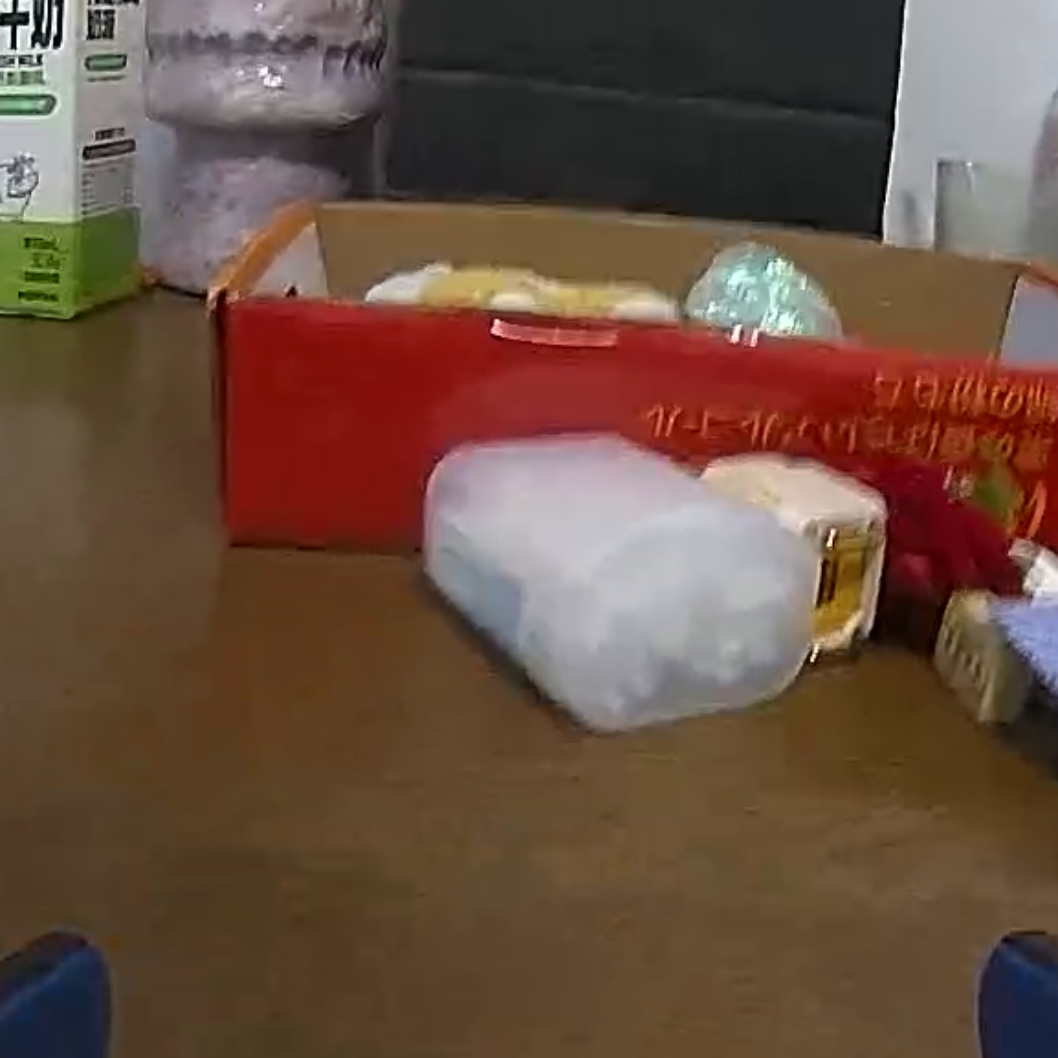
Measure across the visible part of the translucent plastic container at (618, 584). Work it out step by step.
True size ≈ 9.4 cm
Edge pixels: (431, 584), (816, 584)
Apparent size = 816 − 431 = 385 px
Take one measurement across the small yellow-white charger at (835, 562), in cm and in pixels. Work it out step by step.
True size ≈ 5.1 cm
Edge pixels: (772, 455), (872, 624)
Apparent size = √((872 − 772)² + (624 − 455)²) = 196 px
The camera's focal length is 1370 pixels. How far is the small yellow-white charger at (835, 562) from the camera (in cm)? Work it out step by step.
Distance from the camera = focal length × true size ÷ apparent size = 1370 × 5.1 ÷ 196 = 35.6 cm
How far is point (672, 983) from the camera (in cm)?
22.5
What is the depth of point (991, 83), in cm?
73.9
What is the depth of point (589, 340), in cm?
36.1
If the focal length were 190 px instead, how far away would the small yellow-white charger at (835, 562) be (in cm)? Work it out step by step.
Distance from the camera = focal length × true size ÷ apparent size = 190 × 5.1 ÷ 196 = 4.9 cm
